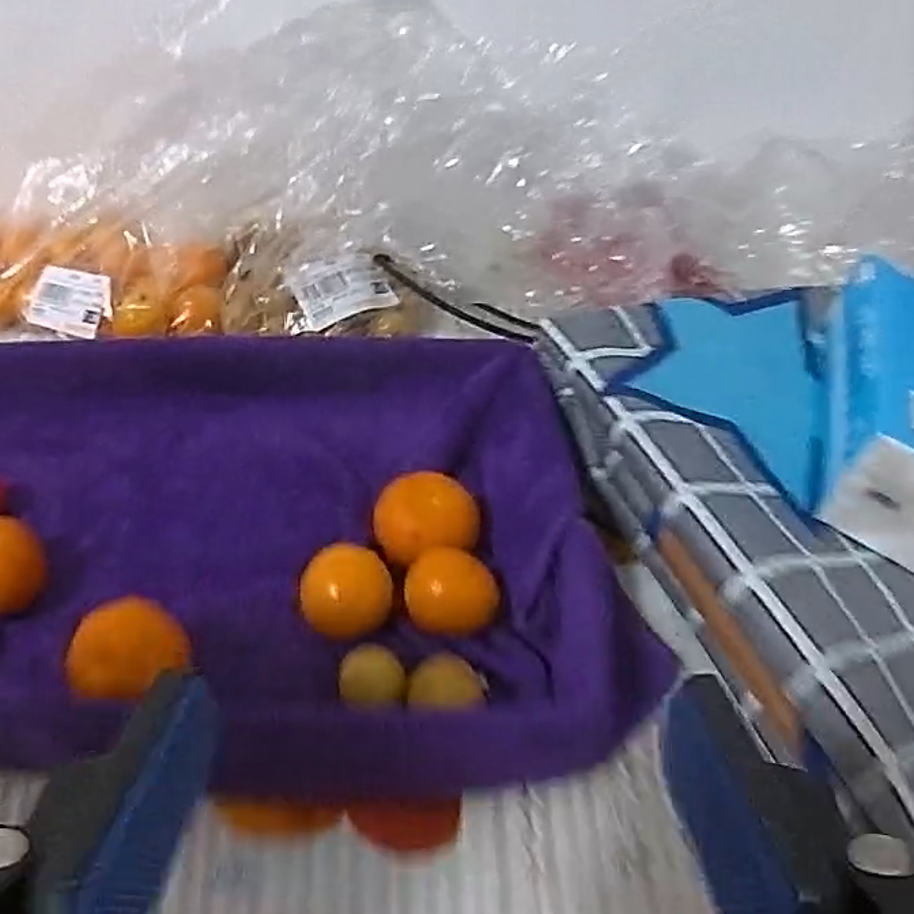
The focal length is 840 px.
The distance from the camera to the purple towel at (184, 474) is 37 centimetres.
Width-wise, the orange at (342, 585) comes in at 3 centimetres.
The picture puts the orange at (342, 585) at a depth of 30 centimetres.
